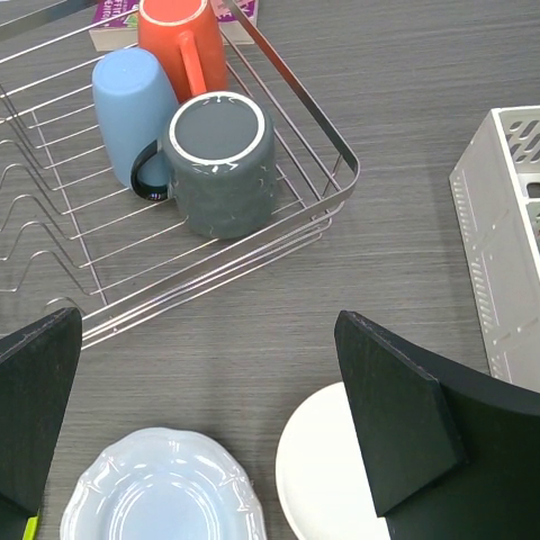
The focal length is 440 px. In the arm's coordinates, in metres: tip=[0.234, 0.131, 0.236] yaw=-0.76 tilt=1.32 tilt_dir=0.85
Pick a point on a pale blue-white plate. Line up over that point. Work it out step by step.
Pale blue-white plate: pixel (163, 484)
Going straight down, the gripper lands at: (259, 411)
Offset right in the image ≈ -0.072 m
Offset up in the image ≈ -0.052 m
Image right, in the arm's axes = (cos(yaw), sin(yaw)) = (cos(-0.76), sin(-0.76)) = (0.725, -0.689)
Image up, in the arm's axes = (-sin(yaw), cos(yaw)) = (0.689, 0.725)
Move = offset right × image right + offset up × image up = -0.072 × (0.725, -0.689) + (-0.052) × (0.689, 0.725) = (-0.088, 0.012) m
New position = tip + move = (0.234, 0.131) + (-0.088, 0.012) = (0.146, 0.143) m
Distance to move = √((-0.088)² + 0.012²) = 0.089 m
Lined up before moving (within 0.02 m)? 0.089 ≥ 0.02, so no
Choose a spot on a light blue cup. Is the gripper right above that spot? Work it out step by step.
Light blue cup: pixel (136, 101)
Going straight down, the gripper lands at: (259, 411)
Offset right in the image ≈ -0.072 m
Offset up in the image ≈ 0.205 m
Image right, in the arm's axes = (cos(yaw), sin(yaw)) = (cos(-0.76), sin(-0.76)) = (0.725, -0.689)
Image up, in the arm's axes = (-sin(yaw), cos(yaw)) = (0.689, 0.725)
Move = offset right × image right + offset up × image up = -0.072 × (0.725, -0.689) + 0.205 × (0.689, 0.725) = (0.089, 0.198) m
New position = tip + move = (0.234, 0.131) + (0.089, 0.198) = (0.323, 0.329) m
Distance to move = √(0.089² + 0.198²) = 0.217 m
Lined up (within 0.02 m)? 0.217 ≥ 0.02, so no
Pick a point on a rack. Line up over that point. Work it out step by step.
Rack: pixel (24, 201)
Going straight down, the gripper lands at: (259, 411)
Offset right in the image ≈ -0.238 m
Offset up in the image ≈ 0.215 m
Image right, in the arm's axes = (cos(yaw), sin(yaw)) = (cos(-0.76), sin(-0.76)) = (0.725, -0.689)
Image up, in the arm's axes = (-sin(yaw), cos(yaw)) = (0.689, 0.725)
Move = offset right × image right + offset up × image up = -0.238 × (0.725, -0.689) + 0.215 × (0.689, 0.725) = (-0.024, 0.320) m
New position = tip + move = (0.234, 0.131) + (-0.024, 0.320) = (0.210, 0.451) m
Distance to move = √((-0.024)² + 0.320²) = 0.321 m
Lined up before moving (within 0.02 m)? 0.321 ≥ 0.02, so no
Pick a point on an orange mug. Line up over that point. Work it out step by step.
Orange mug: pixel (179, 30)
Going straight down, the gripper lands at: (259, 411)
Offset right in the image ≈ -0.042 m
Offset up in the image ≈ 0.276 m
Image right, in the arm's axes = (cos(yaw), sin(yaw)) = (cos(-0.76), sin(-0.76)) = (0.725, -0.689)
Image up, in the arm's axes = (-sin(yaw), cos(yaw)) = (0.689, 0.725)
Move = offset right × image right + offset up × image up = -0.042 × (0.725, -0.689) + 0.276 × (0.689, 0.725) = (0.160, 0.229) m
New position = tip + move = (0.234, 0.131) + (0.160, 0.229) = (0.394, 0.360) m
Distance to move = √(0.160² + 0.229²) = 0.279 m
Lined up before moving (within 0.02 m)? 0.279 ≥ 0.02, so no
